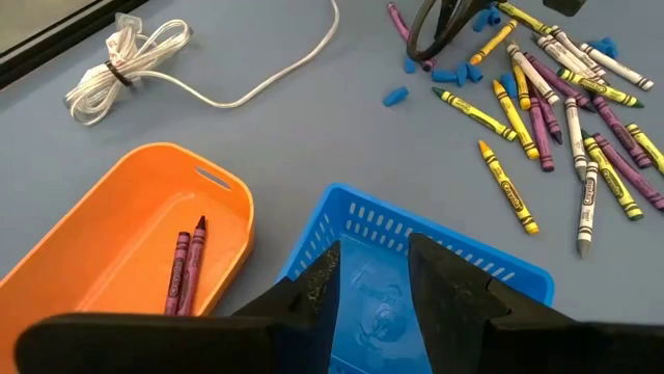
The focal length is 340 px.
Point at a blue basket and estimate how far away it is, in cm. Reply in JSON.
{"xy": [379, 344], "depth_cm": 23.4}
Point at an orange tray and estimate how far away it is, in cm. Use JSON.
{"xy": [95, 269], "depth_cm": 23.9}
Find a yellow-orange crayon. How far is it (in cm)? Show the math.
Location: (503, 181)
Edges: (480, 140), (535, 234)
Size in the image = √((535 − 480)² + (234 − 140)²) = 109 px
Physical size ≈ 9.2 cm
Distance = focal length × physical size ÷ size in the image = 340 × 9.2 ÷ 109 = 28.7 cm
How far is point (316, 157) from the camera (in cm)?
30.0
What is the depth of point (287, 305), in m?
0.06
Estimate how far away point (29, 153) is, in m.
0.30
